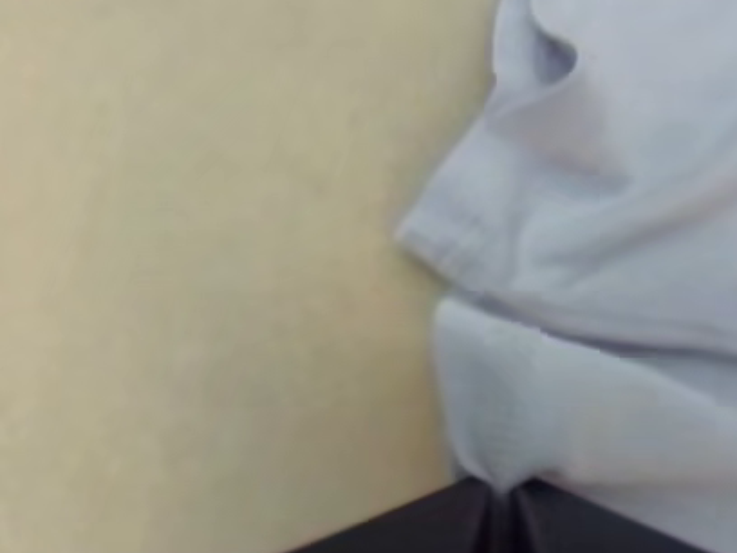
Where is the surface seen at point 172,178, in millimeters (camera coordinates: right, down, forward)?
(-56, -28, 169)

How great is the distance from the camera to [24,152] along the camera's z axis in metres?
0.17

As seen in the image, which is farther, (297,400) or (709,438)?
(297,400)

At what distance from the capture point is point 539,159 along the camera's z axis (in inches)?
6.09

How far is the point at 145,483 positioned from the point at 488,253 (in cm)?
11.3

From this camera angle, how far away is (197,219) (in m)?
0.17

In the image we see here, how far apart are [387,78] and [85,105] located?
93 mm

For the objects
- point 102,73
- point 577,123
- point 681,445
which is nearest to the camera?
point 681,445

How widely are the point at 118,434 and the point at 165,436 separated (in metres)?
0.01

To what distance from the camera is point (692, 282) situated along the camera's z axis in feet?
0.47

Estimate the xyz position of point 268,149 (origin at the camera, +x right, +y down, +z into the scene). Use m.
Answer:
(-0.028, -0.035, 0.167)

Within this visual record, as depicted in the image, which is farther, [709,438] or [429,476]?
[429,476]

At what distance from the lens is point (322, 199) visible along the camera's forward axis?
16.5 centimetres

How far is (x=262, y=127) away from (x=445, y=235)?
0.194ft

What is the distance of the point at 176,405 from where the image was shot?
0.16m

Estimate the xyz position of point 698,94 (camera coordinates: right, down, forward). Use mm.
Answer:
(92, -54, 156)

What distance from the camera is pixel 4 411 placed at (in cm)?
16.7

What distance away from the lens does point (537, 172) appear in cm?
15.4

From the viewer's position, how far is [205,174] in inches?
6.62

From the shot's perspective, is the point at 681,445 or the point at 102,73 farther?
the point at 102,73

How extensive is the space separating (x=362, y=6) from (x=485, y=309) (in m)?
0.10

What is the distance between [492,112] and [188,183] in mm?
85

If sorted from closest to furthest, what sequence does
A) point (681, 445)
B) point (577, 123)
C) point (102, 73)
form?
1. point (681, 445)
2. point (577, 123)
3. point (102, 73)
